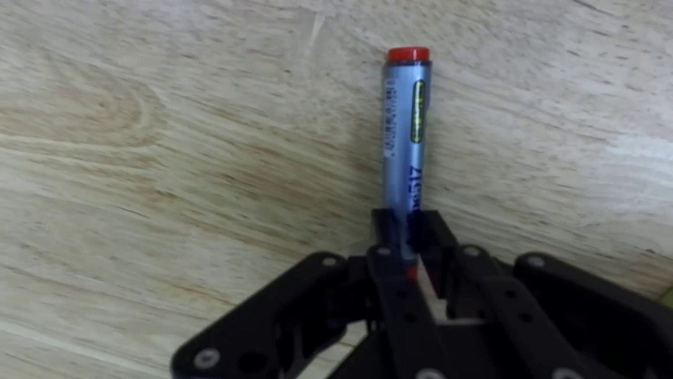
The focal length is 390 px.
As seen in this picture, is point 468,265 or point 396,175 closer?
point 468,265

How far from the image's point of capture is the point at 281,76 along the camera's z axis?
16.8 cm

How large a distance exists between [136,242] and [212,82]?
87mm

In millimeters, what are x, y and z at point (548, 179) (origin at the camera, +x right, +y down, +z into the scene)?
(98, -6, 181)

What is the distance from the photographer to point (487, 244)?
7.44 inches

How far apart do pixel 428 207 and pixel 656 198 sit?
108mm

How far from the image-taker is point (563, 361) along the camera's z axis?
0.240 feet

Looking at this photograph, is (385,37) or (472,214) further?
(472,214)

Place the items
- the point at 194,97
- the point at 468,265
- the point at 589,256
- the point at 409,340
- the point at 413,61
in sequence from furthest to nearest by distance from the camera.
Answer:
the point at 589,256, the point at 194,97, the point at 413,61, the point at 468,265, the point at 409,340

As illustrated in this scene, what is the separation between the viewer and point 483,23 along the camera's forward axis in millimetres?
163

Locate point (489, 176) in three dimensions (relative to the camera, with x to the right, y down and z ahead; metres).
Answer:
(0.070, -0.007, 0.180)

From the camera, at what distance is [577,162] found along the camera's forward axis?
0.586 feet

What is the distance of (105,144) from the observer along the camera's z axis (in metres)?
0.18

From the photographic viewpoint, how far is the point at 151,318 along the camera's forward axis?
20.0cm

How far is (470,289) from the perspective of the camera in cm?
10.7

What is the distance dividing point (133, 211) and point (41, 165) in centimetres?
4.6

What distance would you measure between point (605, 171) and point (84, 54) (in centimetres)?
23.9

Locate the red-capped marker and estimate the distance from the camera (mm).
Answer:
(404, 126), 152 mm
